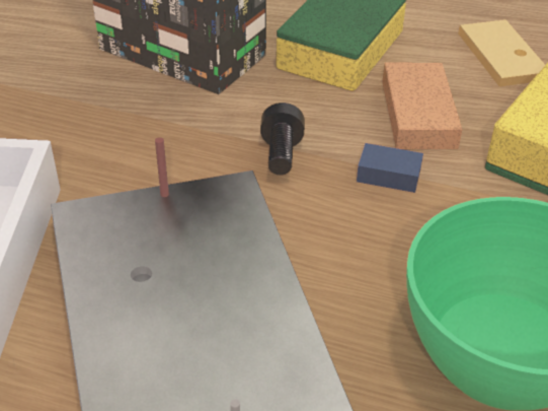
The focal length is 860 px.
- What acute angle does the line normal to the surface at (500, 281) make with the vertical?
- 59°
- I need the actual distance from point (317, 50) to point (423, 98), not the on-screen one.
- 90 mm
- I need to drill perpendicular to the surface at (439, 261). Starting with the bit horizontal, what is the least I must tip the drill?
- 20°
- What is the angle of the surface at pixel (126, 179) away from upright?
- 90°
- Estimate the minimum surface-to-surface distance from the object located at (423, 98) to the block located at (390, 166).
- 18 mm
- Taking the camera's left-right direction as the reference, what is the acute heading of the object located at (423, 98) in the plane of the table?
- 89°
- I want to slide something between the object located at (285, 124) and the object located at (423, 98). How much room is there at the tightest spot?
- 64 mm
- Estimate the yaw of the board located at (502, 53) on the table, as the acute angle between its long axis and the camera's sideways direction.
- 76°
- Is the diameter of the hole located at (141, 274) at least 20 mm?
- no
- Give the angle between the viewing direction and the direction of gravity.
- 48°
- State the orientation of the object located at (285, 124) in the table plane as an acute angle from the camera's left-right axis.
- 87°
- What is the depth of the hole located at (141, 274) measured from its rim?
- 6 mm
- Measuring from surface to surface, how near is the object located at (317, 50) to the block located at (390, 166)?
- 82 mm
